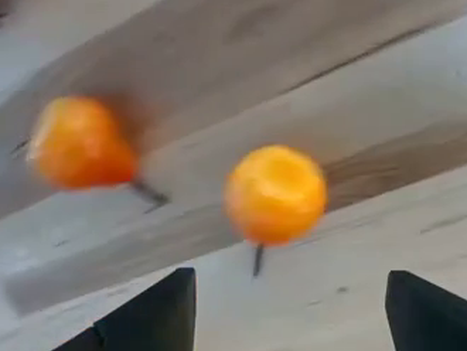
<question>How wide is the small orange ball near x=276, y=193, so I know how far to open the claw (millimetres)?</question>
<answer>The span of the small orange ball near x=276, y=193 from edge to edge is 31 mm.</answer>
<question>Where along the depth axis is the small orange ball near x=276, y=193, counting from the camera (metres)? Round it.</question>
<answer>From the viewpoint of this photo, the small orange ball near x=276, y=193 is 0.14 m away.</answer>
